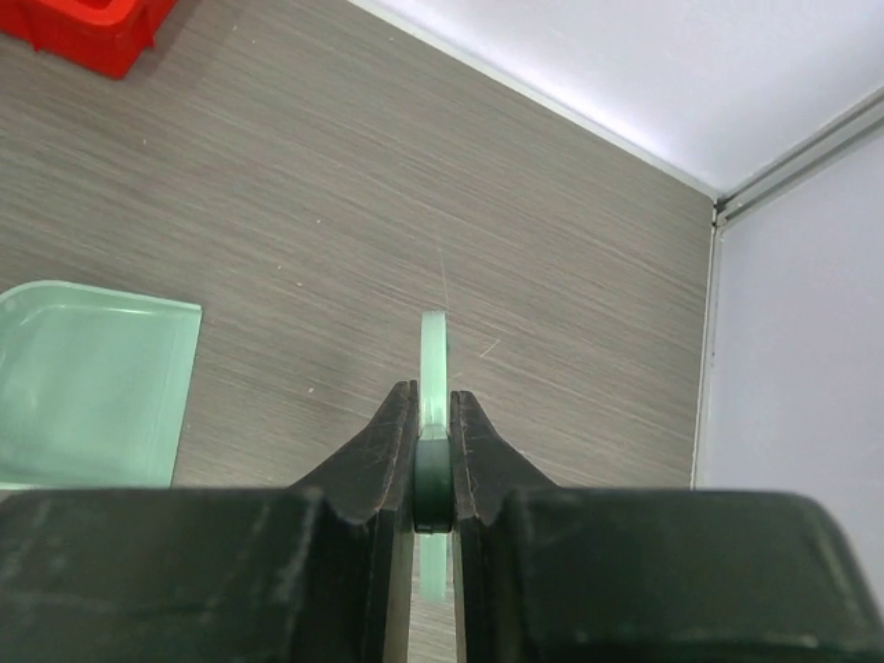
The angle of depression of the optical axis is 62°.
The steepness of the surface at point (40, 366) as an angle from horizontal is 0°.
